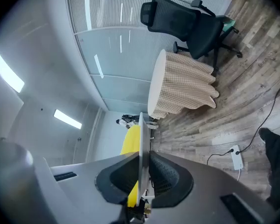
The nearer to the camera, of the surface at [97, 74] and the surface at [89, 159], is the surface at [97, 74].
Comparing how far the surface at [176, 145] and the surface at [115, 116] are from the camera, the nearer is the surface at [176, 145].
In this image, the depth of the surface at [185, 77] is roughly 1.9 ft.
